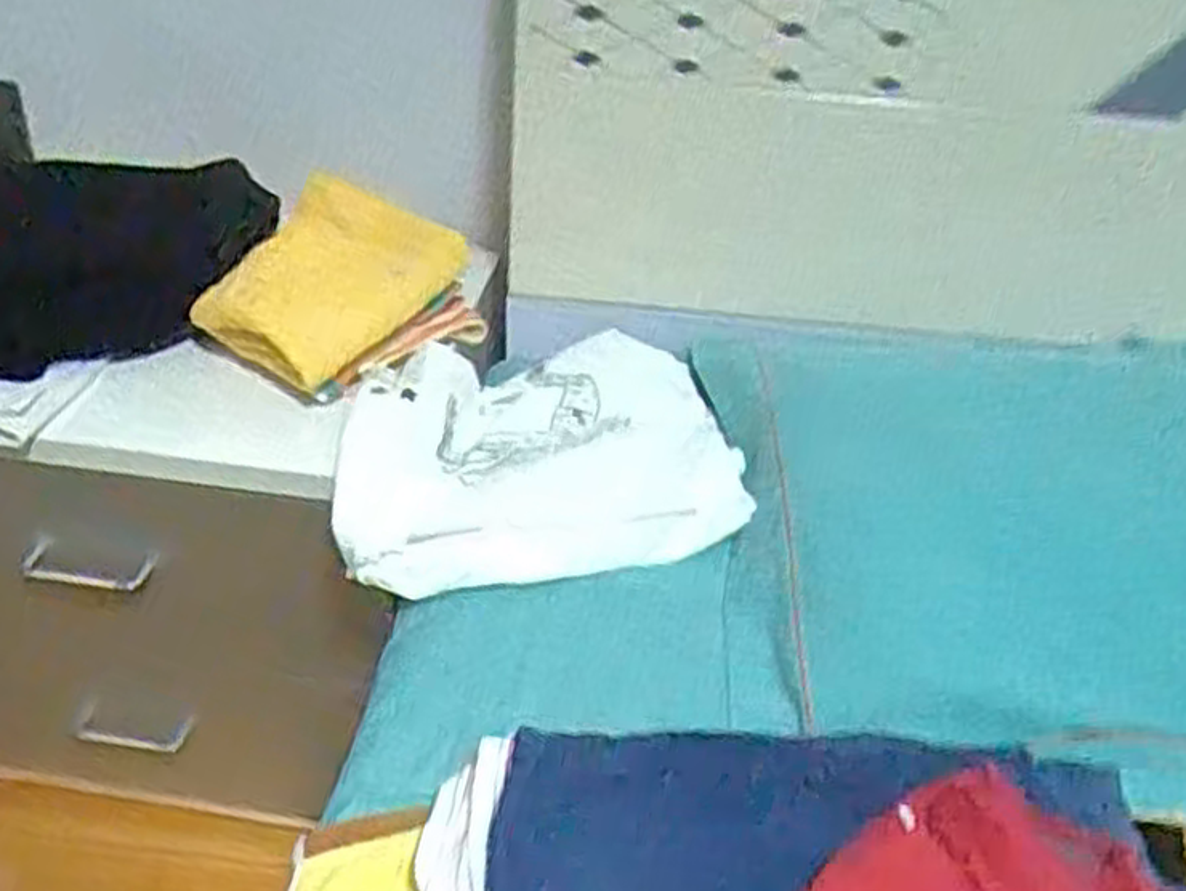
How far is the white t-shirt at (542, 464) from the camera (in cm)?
88.3
